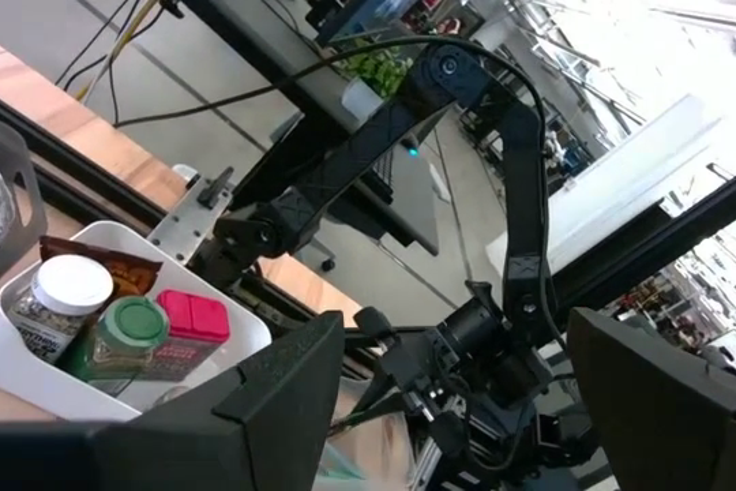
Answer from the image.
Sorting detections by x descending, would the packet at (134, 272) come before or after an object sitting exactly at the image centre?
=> After.
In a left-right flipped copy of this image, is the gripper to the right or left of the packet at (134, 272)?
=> Left.
